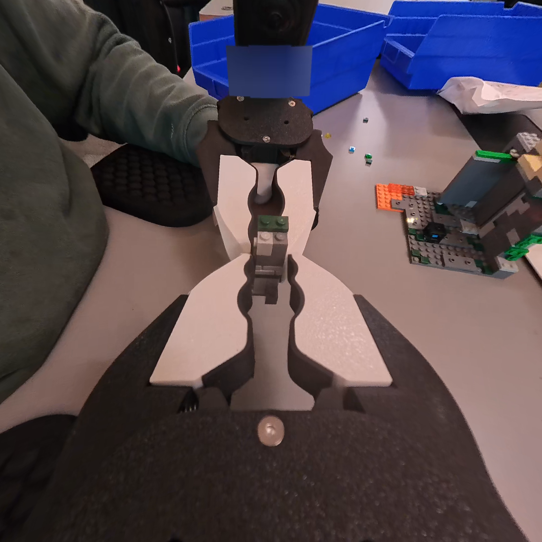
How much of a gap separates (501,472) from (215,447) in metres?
0.229

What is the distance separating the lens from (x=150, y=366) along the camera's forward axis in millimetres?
67

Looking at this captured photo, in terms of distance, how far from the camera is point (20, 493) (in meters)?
0.134

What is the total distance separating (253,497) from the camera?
0.133 feet

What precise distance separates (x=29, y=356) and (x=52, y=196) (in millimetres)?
142

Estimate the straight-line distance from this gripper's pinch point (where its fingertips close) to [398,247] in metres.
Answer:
0.190

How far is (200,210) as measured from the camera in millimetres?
270

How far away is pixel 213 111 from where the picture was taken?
9.78 inches

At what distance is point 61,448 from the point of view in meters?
0.147

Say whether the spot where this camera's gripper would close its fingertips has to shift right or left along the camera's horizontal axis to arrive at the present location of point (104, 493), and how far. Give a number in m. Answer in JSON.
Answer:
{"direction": "left", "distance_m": 0.030}

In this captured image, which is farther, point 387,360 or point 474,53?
point 474,53

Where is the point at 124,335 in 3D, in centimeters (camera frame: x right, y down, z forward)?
(-13.1, 5.8, 20.3)

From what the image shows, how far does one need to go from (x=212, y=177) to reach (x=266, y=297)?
91 millimetres

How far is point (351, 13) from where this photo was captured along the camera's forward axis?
0.426 m

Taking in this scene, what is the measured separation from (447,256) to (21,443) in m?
0.389

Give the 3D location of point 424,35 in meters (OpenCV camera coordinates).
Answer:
(0.357, -0.546, 0.528)

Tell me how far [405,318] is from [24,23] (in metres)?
0.448

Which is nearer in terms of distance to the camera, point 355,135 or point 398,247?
point 398,247

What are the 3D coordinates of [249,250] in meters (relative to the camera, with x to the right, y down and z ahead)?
(-0.014, -0.013, 0.148)

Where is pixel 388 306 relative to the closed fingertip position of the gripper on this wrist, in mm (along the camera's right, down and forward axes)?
(115, 43, 79)

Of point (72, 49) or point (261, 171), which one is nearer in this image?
point (261, 171)

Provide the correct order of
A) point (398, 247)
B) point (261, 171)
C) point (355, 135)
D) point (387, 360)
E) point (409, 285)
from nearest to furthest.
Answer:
point (387, 360), point (261, 171), point (409, 285), point (398, 247), point (355, 135)

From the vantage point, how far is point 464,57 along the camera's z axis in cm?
41.7

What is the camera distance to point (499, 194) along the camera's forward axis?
0.249m

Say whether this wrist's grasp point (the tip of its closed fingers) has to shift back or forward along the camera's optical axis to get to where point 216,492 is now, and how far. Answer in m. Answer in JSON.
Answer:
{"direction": "back", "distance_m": 0.103}

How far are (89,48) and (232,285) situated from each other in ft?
1.158

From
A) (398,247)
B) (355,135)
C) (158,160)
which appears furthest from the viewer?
(355,135)
